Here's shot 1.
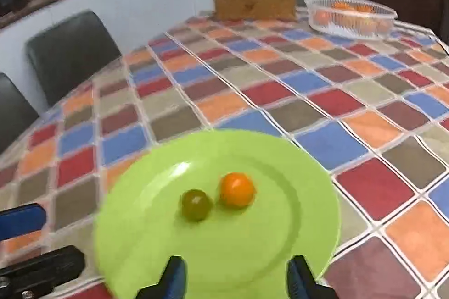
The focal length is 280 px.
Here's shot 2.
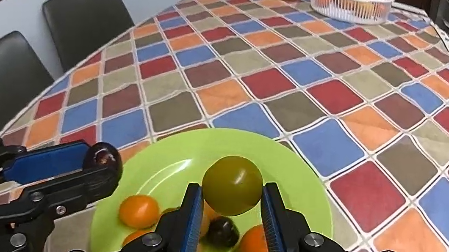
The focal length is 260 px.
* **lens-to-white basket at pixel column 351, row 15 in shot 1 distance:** 21 in
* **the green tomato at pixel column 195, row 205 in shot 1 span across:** 1 in
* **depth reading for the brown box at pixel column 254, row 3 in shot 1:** 29 in
